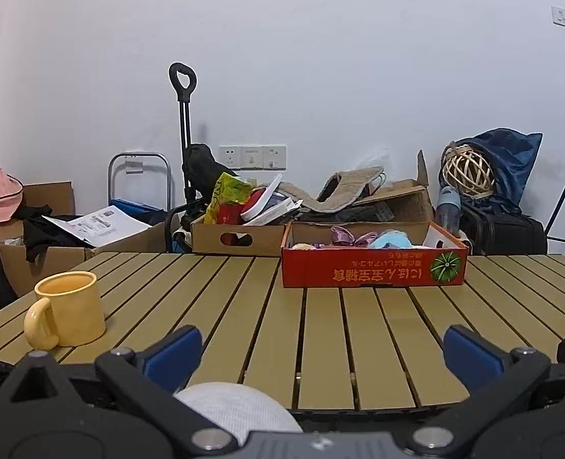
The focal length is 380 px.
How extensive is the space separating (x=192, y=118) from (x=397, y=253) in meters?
1.052

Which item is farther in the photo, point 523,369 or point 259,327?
point 259,327

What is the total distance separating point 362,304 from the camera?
1.824 ft

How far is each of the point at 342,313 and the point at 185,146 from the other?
33.97 inches

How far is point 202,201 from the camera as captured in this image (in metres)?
1.177

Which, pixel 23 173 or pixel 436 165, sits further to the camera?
pixel 23 173

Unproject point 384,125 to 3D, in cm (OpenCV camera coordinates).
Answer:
(36.0, -37.5, 129.5)

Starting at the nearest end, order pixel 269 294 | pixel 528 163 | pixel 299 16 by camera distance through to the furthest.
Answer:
pixel 269 294, pixel 528 163, pixel 299 16

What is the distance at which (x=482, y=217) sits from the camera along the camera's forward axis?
31.76 inches

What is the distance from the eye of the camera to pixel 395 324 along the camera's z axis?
1.592 ft

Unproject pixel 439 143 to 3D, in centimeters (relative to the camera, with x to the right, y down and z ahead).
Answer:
(56.6, -31.9, 127.7)

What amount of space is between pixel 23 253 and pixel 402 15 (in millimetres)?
1483

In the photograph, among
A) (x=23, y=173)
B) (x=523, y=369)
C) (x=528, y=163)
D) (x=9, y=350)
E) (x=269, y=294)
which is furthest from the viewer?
(x=23, y=173)

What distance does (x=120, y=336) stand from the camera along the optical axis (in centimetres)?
45.9

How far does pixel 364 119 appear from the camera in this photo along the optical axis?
4.268 ft

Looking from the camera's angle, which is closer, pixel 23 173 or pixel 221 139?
pixel 221 139

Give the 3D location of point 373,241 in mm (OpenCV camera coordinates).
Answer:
(183, 24, 756)

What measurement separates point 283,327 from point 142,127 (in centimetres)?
120.0

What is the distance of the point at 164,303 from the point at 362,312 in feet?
0.991

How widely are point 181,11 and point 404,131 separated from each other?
0.995 meters

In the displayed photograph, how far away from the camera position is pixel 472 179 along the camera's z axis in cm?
112.1

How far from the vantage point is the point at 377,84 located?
1270 millimetres

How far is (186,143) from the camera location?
1.198 m
